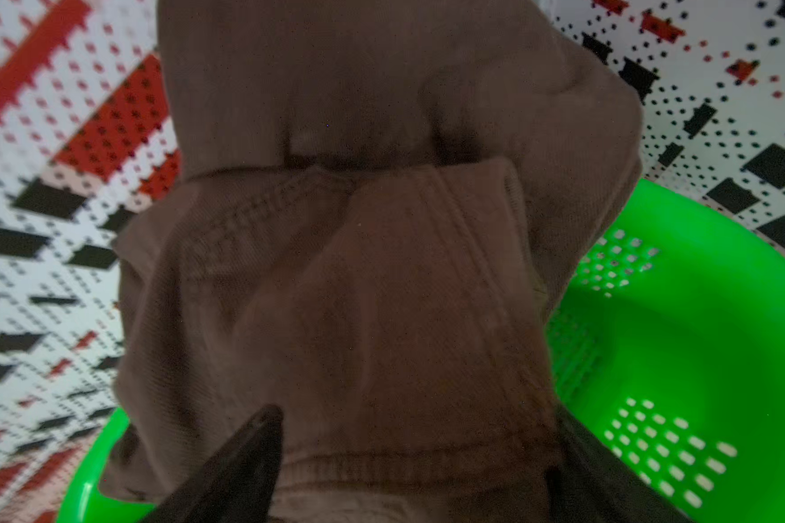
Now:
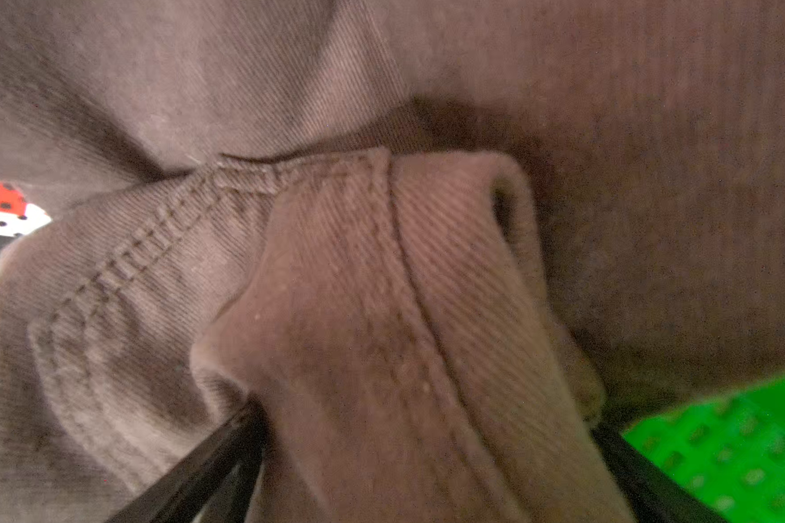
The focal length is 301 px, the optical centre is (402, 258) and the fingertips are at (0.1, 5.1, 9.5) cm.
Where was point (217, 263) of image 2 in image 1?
[303, 226]
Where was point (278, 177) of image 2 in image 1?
[354, 183]
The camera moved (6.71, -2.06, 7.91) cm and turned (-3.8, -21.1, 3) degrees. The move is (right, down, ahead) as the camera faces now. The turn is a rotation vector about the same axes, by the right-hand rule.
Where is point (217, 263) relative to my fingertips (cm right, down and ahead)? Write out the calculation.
Match in image 1: (303, 226)
Lens distortion: small
Corrected for the turn = (303, 226) rotated by (3.8, 21.1, -3) degrees = (415, 210)
Disparity in x = 415 − 217 = 198 px
Pixels from centre = 415 − 402 = 13 px
Depth = (focal length × move right − pixels from centre × move ahead) / disparity = (301 × 6.71 − 13 × 7.91) / 198 = (2019.71 − 102.83) / 198 = 1916.88 / 198 = 9.7 cm
Right of the camera = (x − centre x) × depth / focal length = (217 − 402) × 9.7 / 301 = -6.0 cm
Down from the camera = (y − centre y) × depth / focal length = (263 − 258) × 9.7 / 301 = 0.2 cm
Offset = (right, down, depth) − fingertips = (-6.0, 0.2, 9.7) − (0.1, 5.1, 9.5) = (-6.1, -4.9, 0.2) cm
Between the fingers? no
